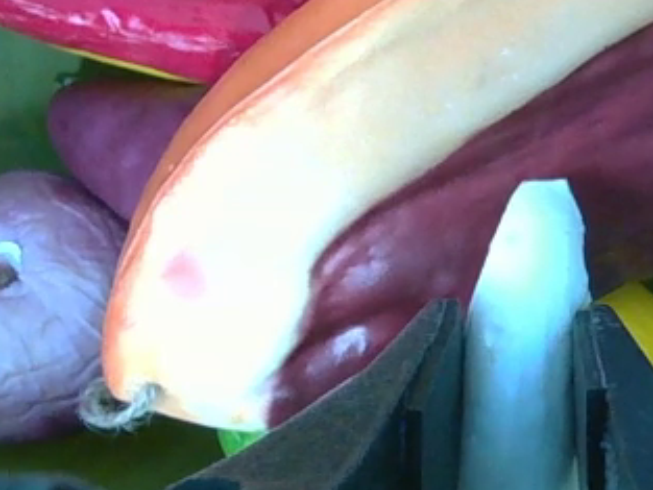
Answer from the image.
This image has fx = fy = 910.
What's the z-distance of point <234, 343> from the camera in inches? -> approx. 7.1 in
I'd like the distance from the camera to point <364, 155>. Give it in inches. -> approx. 6.2 in
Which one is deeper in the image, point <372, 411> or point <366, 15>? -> point <366, 15>
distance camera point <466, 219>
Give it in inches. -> approx. 6.5 in
